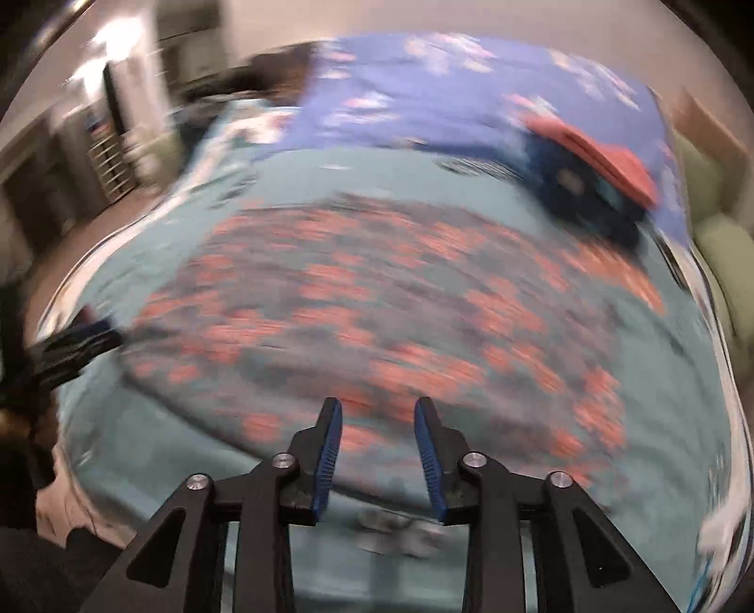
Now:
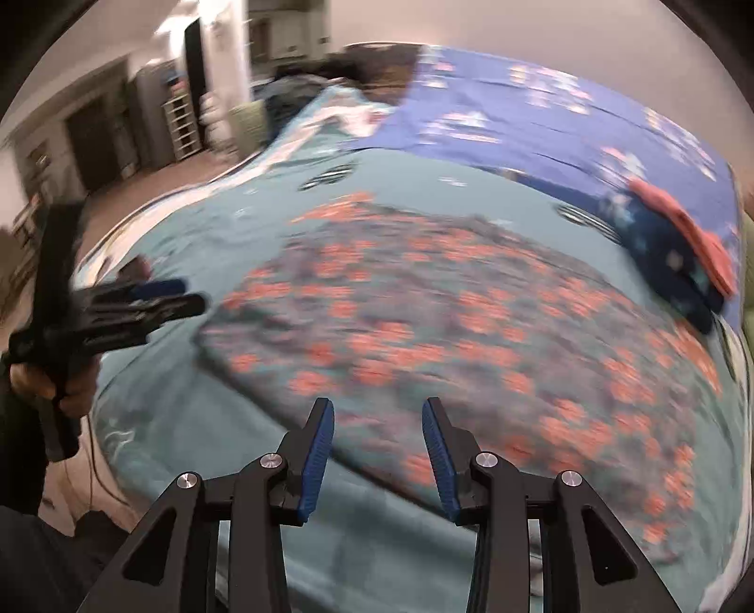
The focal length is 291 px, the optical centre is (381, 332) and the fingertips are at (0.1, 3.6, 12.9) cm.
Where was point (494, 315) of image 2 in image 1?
[339, 280]
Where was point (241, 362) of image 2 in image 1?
[143, 371]
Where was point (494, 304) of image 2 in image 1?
[341, 270]
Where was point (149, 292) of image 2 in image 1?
[80, 334]
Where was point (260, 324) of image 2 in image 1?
[156, 337]
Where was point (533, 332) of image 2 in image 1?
[380, 287]
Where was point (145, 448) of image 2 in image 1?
[100, 462]
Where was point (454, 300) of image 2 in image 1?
[303, 276]
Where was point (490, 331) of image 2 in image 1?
[332, 295]
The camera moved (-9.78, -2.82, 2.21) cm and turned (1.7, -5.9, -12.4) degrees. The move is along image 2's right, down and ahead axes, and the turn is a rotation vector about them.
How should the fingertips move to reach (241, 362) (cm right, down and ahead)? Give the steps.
Match in image 1: (143, 371)
Lens distortion: too large to triangulate
Depth by eye ~ 20.7 cm
Right of the camera ~ -10.8 cm
Down from the camera ~ 2.4 cm
From the fingertips = (right, down, depth) - fingertips = (-10.8, 2.4, 20.7) - (0.1, 3.6, 12.9) = (-10.9, -1.2, 7.8) cm
Would the fingertips close on that exact spot? no
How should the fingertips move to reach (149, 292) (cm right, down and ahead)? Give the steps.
Match in image 1: (80, 334)
Lens distortion: too large to triangulate
Depth by eye ~ 20.8 cm
Right of the camera ~ -21.9 cm
Down from the camera ~ -3.8 cm
From the fingertips = (right, down, depth) - fingertips = (-21.9, -3.8, 20.8) - (0.1, 3.6, 12.9) = (-22.0, -7.4, 7.9) cm
Would the fingertips close on that exact spot? no
